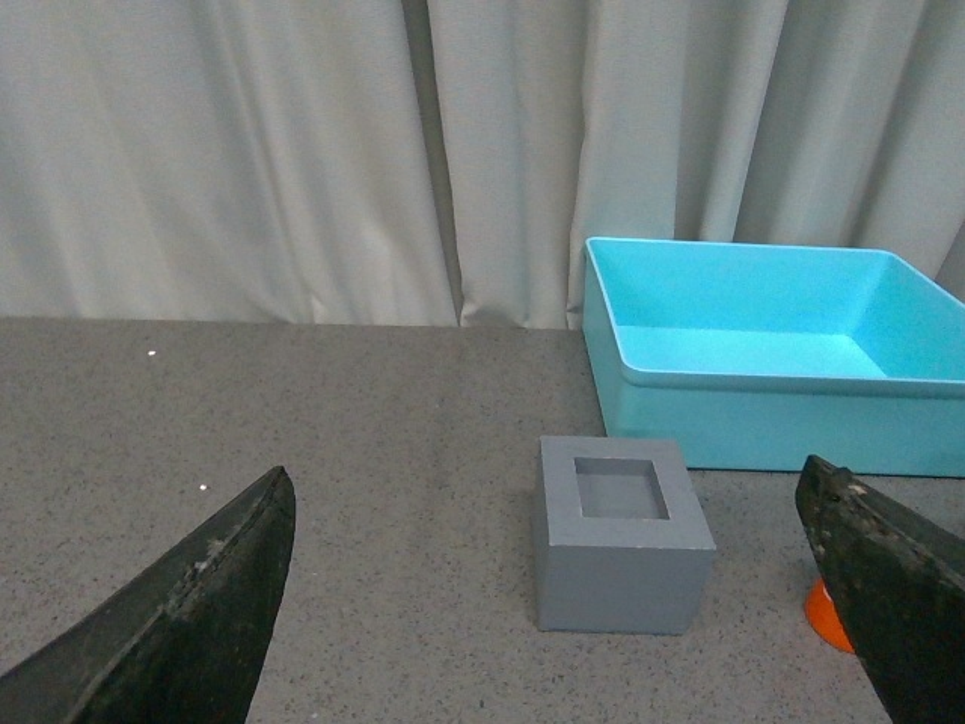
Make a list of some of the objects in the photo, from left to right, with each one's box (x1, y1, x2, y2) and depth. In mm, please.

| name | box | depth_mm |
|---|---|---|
| gray square block | [532, 437, 716, 634] | 326 |
| light blue bin | [584, 238, 965, 477] | 632 |

